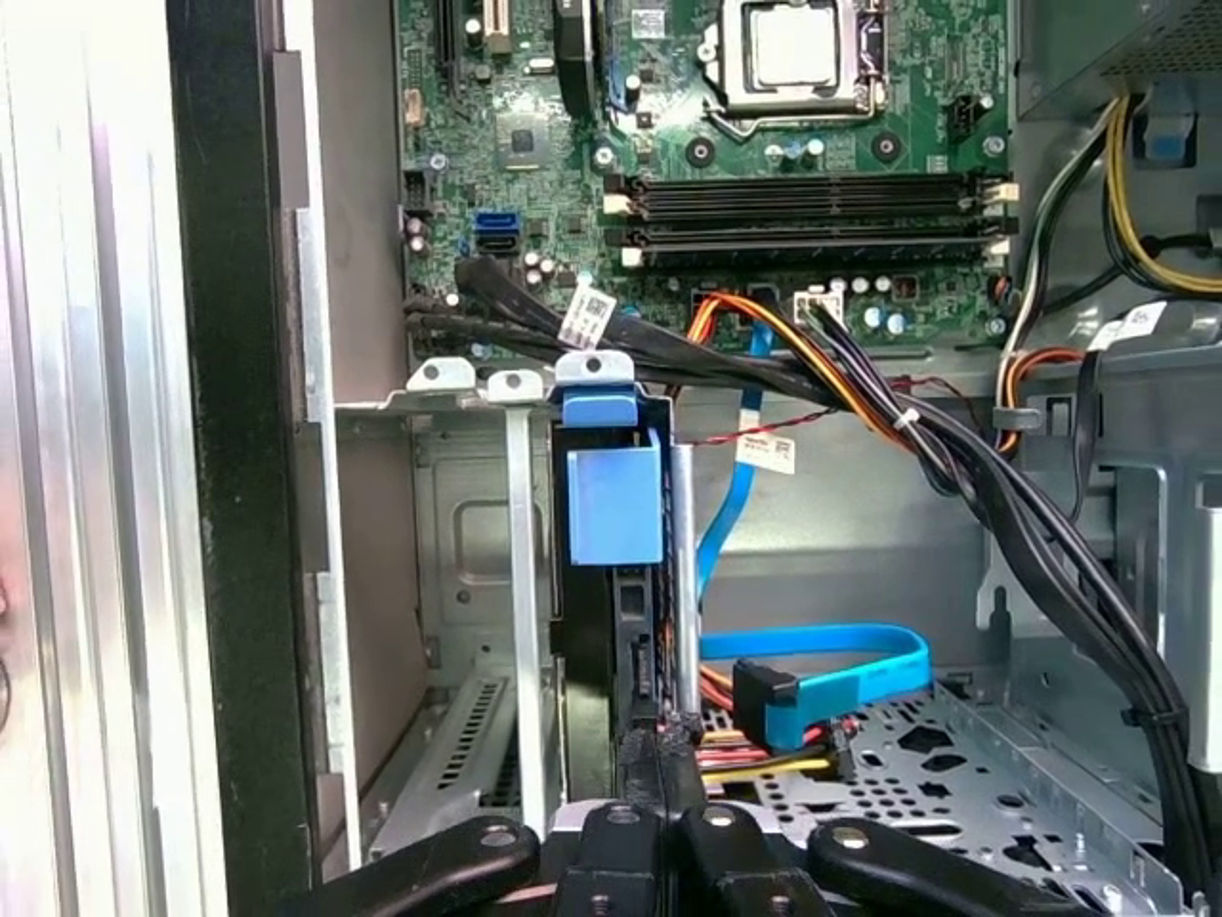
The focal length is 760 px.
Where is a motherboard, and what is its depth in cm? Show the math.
Position in the image: (791, 153)
Edge pixels: (403, 173), (1007, 173)
Size in the image = 1007 − 403 = 604 px
True size ≈ 23.7 cm
Distance = focal length × true size ÷ size in the image = 760 × 23.7 ÷ 604 = 29.8 cm
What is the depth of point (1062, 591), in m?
0.207
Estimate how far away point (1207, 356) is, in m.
0.201
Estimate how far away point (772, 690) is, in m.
0.163
